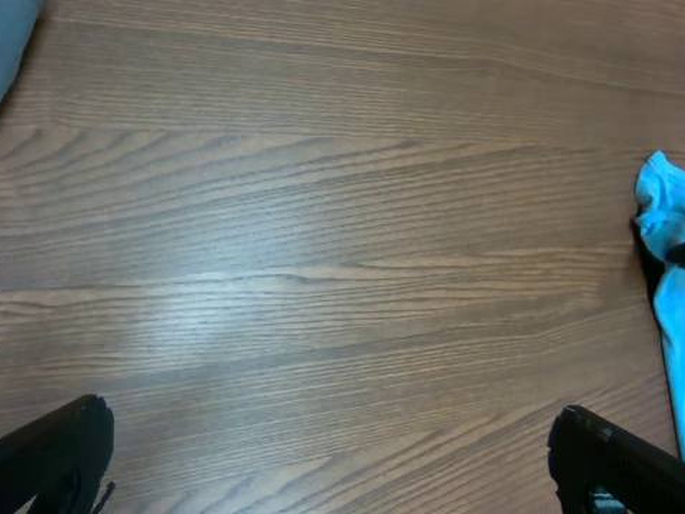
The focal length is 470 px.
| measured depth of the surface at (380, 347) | 0.426 m |
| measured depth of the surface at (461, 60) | 0.515 m |
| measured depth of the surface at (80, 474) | 0.084 m |
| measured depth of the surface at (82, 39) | 0.360 m |
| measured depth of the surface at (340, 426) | 0.400 m |
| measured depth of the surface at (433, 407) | 0.438 m |
